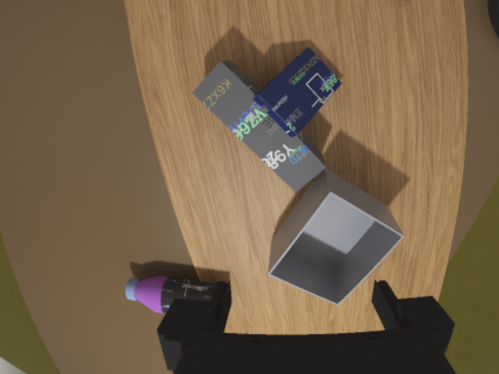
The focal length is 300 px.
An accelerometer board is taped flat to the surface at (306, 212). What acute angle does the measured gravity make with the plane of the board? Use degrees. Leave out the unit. 0
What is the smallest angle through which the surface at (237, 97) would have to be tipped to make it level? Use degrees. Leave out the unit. 0
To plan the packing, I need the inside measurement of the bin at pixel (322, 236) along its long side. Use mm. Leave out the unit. 102
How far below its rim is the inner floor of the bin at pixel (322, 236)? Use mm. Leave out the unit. 57
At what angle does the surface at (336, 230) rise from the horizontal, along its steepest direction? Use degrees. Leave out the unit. 0
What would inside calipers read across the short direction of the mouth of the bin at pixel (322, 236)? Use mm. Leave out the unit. 83
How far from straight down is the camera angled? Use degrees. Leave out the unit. 26
